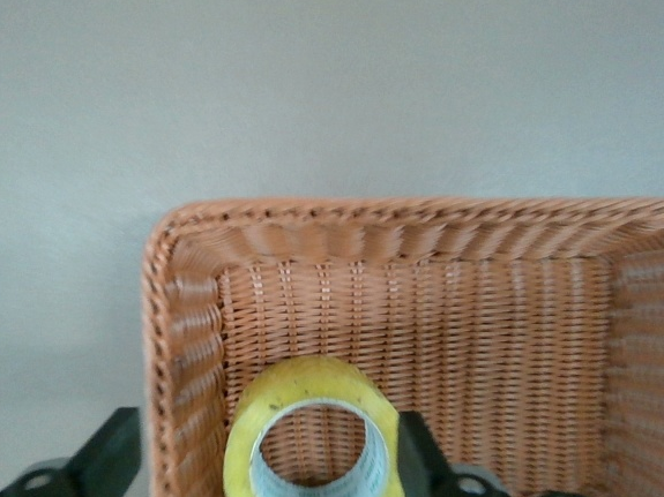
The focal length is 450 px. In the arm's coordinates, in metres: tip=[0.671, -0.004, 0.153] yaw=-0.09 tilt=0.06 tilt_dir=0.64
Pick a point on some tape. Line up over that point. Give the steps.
Tape: pixel (311, 392)
Spot straight below the gripper: (272, 370)
Gap right in the image: about 0.021 m
Gap up in the image: about -0.006 m
Image right, in the arm's axes = (cos(yaw), sin(yaw)) = (cos(-0.09), sin(-0.09)) = (0.996, -0.090)
Image up, in the arm's axes = (-sin(yaw), cos(yaw)) = (0.090, 0.996)
Move = gap right * image right + gap up * image up = 0.021 * (0.996, -0.090) + (-0.006) * (0.090, 0.996) = (0.020, -0.008) m
Goal = tip + move = (0.671, -0.004) + (0.020, -0.008) = (0.691, -0.012) m
Length of the move = sqrt(0.020^2 + (-0.008)^2) = 0.022 m
Lined up already (within 0.02 m)? 0.022 >= 0.02, so no
